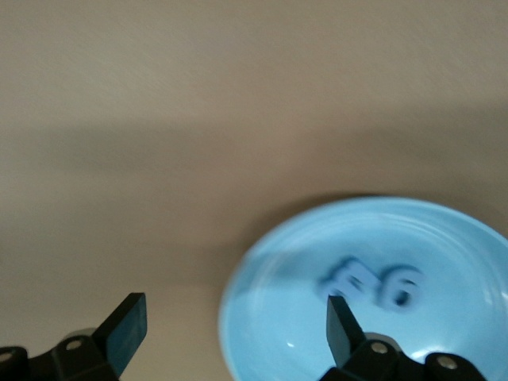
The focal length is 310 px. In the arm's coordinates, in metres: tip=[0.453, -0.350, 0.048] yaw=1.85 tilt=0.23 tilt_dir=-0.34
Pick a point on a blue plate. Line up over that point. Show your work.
Blue plate: pixel (418, 269)
Spot straight below the gripper: (247, 276)
Offset right in the image ≈ 0.108 m
Offset up in the image ≈ 0.003 m
Image right, in the arm's axes = (cos(yaw), sin(yaw)) = (cos(1.85), sin(1.85)) = (-0.276, 0.961)
Image up, in the arm's axes = (-sin(yaw), cos(yaw)) = (-0.961, -0.276)
Move = offset right × image right + offset up × image up = 0.108 × (-0.276, 0.961) + 0.003 × (-0.961, -0.276) = (-0.033, 0.103) m
Goal = tip + move = (0.453, -0.350) + (-0.033, 0.103) = (0.420, -0.247) m
Length of the move = √((-0.033)² + 0.103²) = 0.108 m
Already lined up (within 0.02 m)? 0.108 ≥ 0.02, so no
